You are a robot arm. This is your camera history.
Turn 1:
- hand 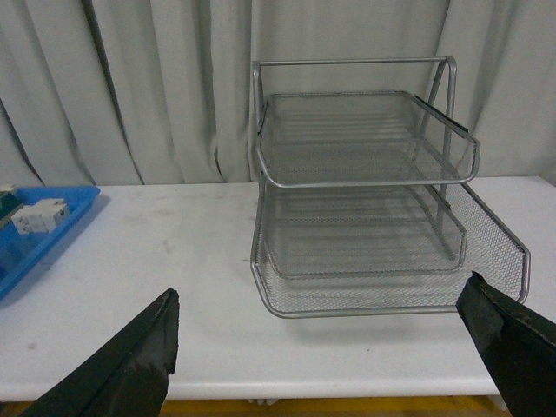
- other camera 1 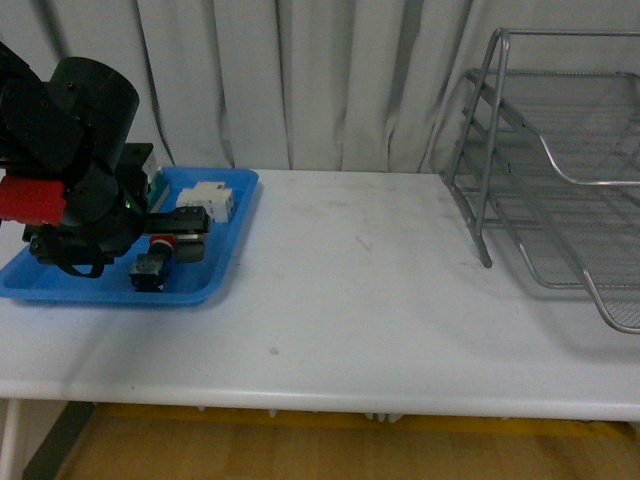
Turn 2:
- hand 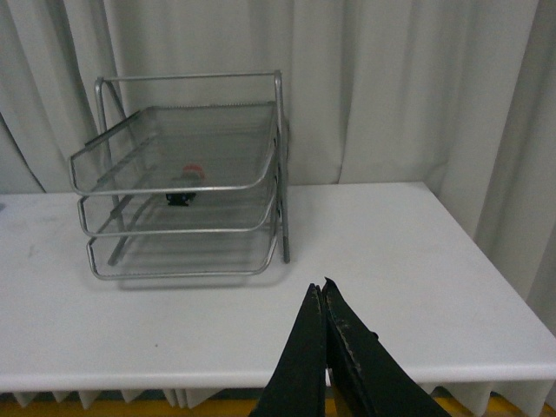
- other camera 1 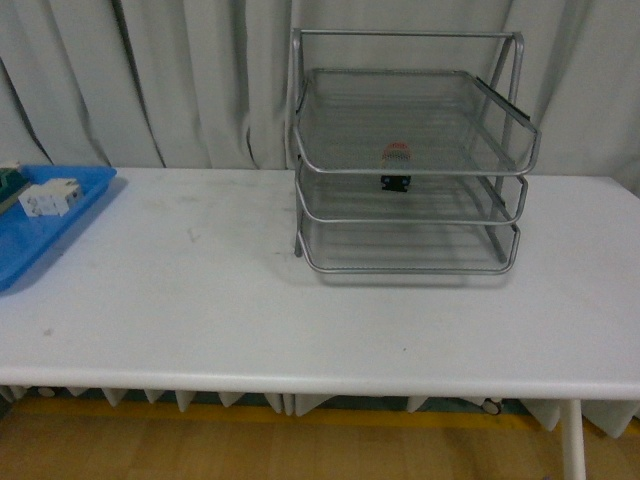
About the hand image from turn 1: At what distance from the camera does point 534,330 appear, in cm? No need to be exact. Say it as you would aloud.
seven centimetres
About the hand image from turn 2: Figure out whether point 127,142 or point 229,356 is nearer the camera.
point 229,356
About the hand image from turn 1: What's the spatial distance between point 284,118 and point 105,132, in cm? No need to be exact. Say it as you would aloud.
thirty-five centimetres
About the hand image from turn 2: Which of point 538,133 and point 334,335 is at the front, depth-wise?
point 334,335
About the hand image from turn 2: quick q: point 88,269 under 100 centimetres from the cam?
yes
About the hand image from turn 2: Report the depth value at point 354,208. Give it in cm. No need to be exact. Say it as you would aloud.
sixty-seven centimetres
